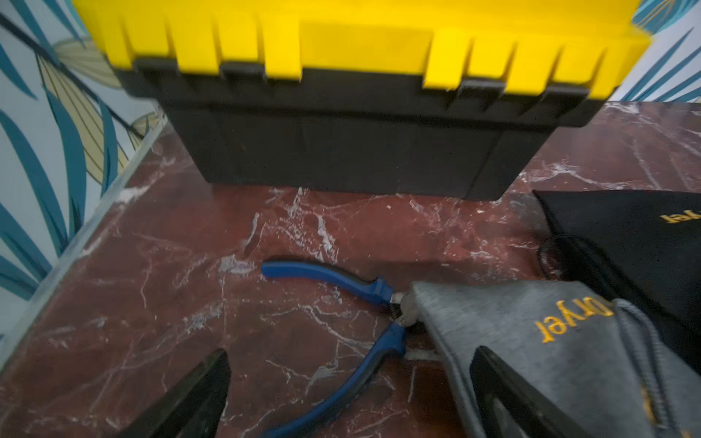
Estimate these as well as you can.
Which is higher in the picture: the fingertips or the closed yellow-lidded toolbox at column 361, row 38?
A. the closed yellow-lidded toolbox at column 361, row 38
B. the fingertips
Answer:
A. the closed yellow-lidded toolbox at column 361, row 38
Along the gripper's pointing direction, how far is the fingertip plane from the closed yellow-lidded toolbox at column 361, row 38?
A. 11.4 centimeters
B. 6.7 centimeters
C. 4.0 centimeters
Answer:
A. 11.4 centimeters
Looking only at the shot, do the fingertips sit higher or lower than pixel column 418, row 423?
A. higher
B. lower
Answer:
A. higher
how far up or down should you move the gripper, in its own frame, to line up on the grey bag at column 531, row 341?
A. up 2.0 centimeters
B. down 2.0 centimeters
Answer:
B. down 2.0 centimeters
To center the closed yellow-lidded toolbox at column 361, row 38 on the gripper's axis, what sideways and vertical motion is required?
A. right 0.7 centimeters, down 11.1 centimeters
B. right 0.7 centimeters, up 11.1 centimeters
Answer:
B. right 0.7 centimeters, up 11.1 centimeters
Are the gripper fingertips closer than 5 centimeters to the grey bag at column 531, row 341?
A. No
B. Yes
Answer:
A. No
